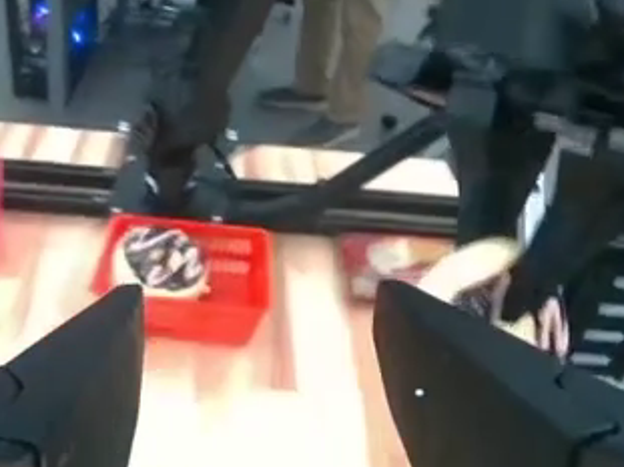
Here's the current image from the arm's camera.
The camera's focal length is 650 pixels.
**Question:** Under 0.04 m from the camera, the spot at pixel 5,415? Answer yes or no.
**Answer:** no

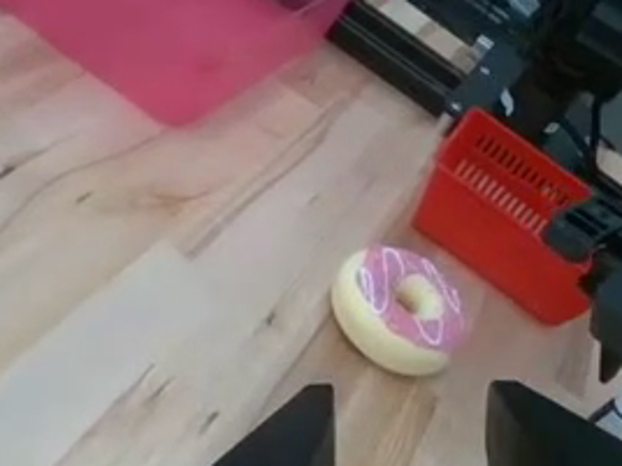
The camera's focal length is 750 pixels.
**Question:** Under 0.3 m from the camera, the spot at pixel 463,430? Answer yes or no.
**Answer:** no

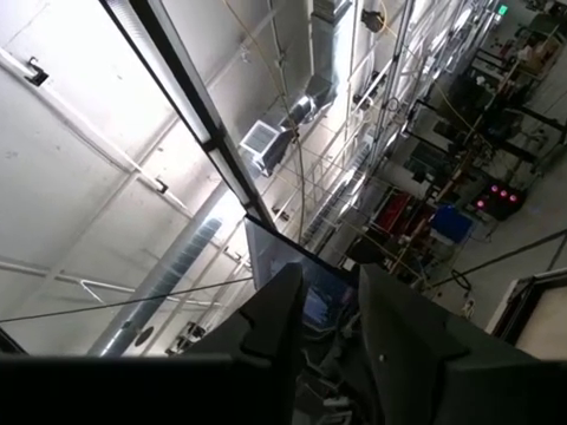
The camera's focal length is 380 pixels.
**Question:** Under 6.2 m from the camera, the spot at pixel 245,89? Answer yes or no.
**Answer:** yes

